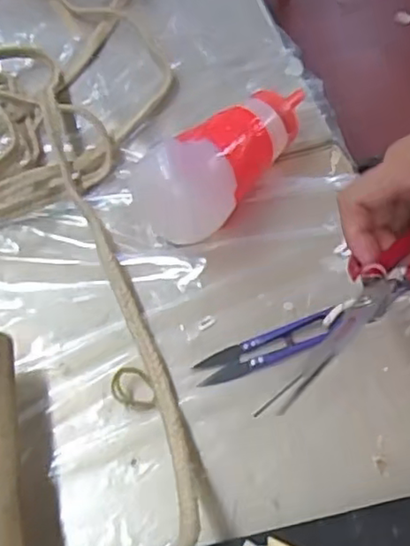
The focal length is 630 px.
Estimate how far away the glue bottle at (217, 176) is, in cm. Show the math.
Edges: (134, 204), (305, 94)
Real size ≈ 14.3 cm
Size in the image = sqrt((305 - 134)^2 + (204 - 94)^2) = 203 px
Distance from the camera = focal length * real size / size in the image = 630 * 14.3 / 203 = 44.4 cm
